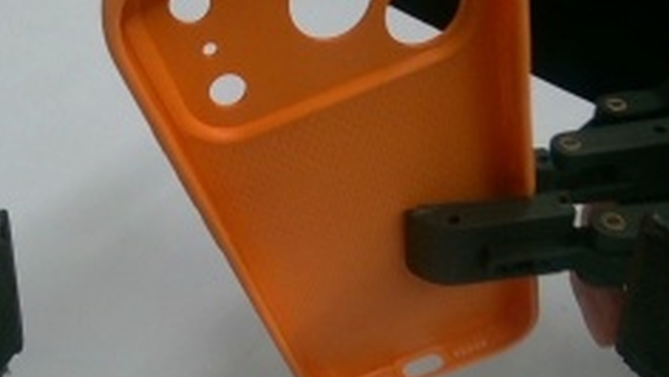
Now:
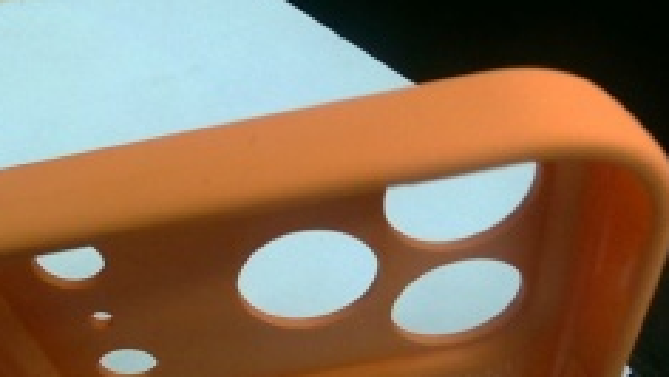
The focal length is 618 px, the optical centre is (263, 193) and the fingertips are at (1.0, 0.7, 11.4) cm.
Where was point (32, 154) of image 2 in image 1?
[40, 123]
